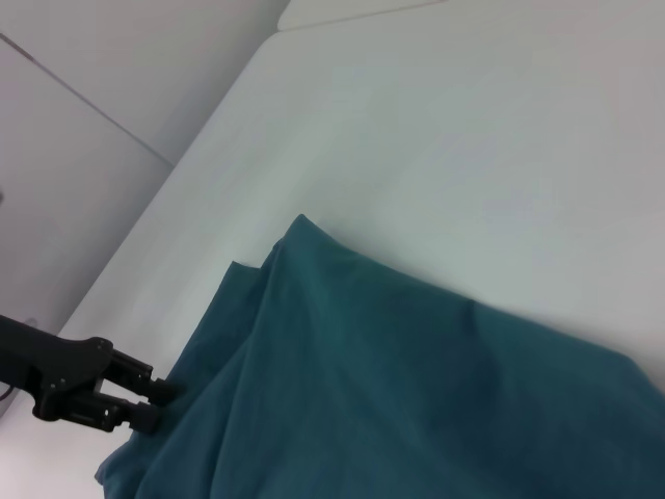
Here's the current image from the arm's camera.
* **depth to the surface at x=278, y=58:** 72 cm
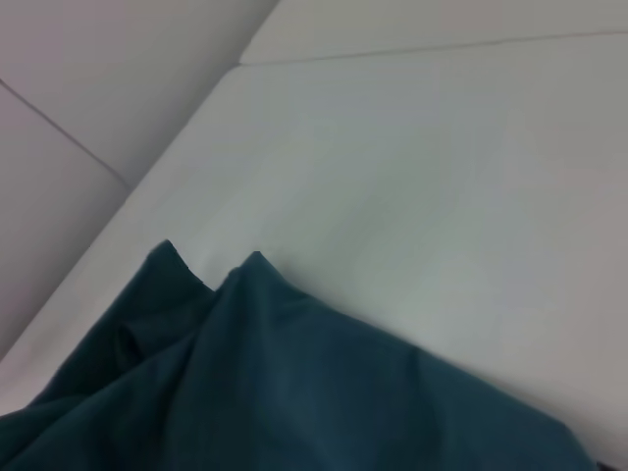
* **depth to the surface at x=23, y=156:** 69 cm
